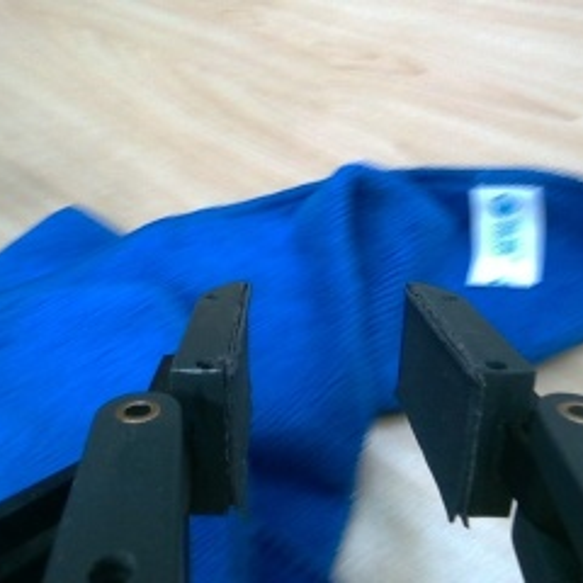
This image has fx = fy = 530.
With the gripper camera view in mind, would the small white tag seen at 508,222 be narrower than 54 millimeters? Answer yes or no. -> yes
Would the small white tag seen at 508,222 have to shift to the right or to the left to be centred horizontally in the shot? -> left
